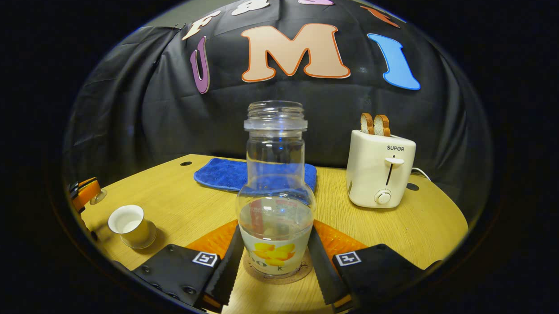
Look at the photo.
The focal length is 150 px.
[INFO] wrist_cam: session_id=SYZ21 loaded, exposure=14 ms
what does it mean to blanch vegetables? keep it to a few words boil briefly, then chill in ice water
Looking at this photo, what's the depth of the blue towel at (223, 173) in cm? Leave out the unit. 37.6
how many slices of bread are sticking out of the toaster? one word Two
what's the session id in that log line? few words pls SYZ21
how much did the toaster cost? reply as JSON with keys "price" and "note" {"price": null, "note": "can't tell the price from the photo"}
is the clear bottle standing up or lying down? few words standing upright
